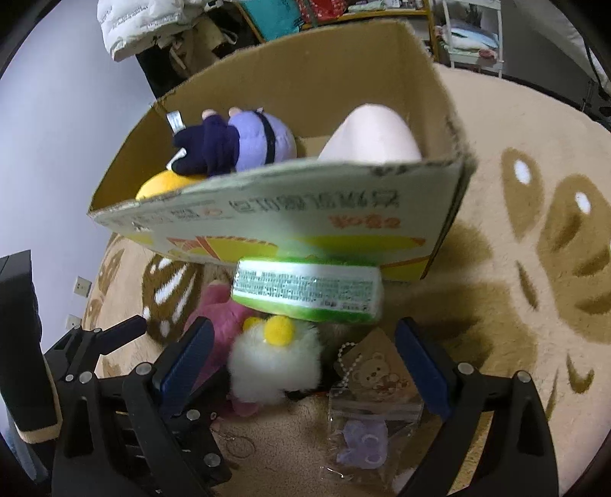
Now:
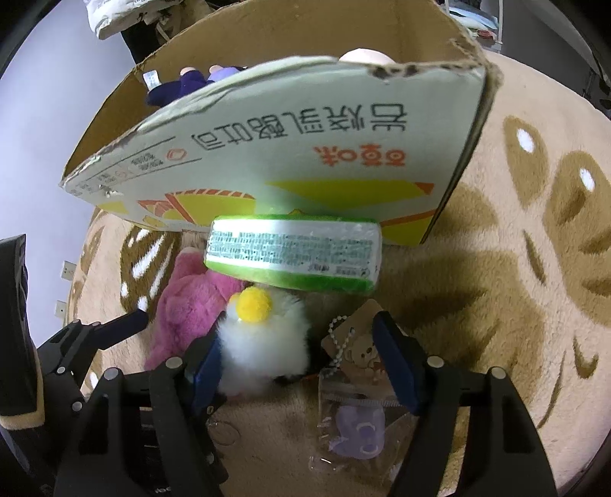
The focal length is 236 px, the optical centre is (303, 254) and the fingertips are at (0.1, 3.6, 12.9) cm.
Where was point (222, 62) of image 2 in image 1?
[240, 103]
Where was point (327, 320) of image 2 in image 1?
[337, 345]
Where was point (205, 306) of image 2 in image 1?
[221, 328]
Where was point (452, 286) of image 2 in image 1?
[448, 316]
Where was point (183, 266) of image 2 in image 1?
[210, 296]
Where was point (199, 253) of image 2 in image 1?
[224, 286]
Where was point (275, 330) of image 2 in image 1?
[294, 351]
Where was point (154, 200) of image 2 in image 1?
[184, 239]
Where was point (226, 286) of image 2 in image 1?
[242, 313]
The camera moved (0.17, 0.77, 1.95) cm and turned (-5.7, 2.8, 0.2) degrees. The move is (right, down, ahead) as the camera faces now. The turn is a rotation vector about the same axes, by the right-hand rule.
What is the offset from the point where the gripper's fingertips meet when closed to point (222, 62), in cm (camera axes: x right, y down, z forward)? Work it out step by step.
Match in image 1: (240, 103)
Lens distortion: too large to triangulate
Depth ≈ 14.5 cm
Right of the camera ≈ -7.1 cm
Down from the camera ≈ -16.6 cm
Offset = (right, down, depth) - fingertips = (-7.1, -16.6, 14.5) - (0.1, 3.6, 12.9) = (-7.2, -20.2, 1.6) cm
Between the fingers? no
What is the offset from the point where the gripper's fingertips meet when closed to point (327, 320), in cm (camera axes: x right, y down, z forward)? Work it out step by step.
Match in image 1: (337, 345)
Lens distortion: small
Corrected for the turn = (337, 345) rotated by (5.7, -2.8, -0.2) degrees = (325, 318)
Disparity in x = 325 - 327 = -2 px, too small to triangulate
Depth ≈ 12.9 cm
Right of the camera = (x - centre x) × depth / focal length = (327 - 303) × 12.9 / 236 = 1.3 cm
Down from the camera = (y - centre y) × depth / focal length = (320 - 254) × 12.9 / 236 = 3.6 cm
Offset = (right, down, depth) - fingertips = (1.3, 3.6, 12.9) - (0.1, 3.6, 12.9) = (1.2, 0.0, 0.0) cm
Between the fingers? yes
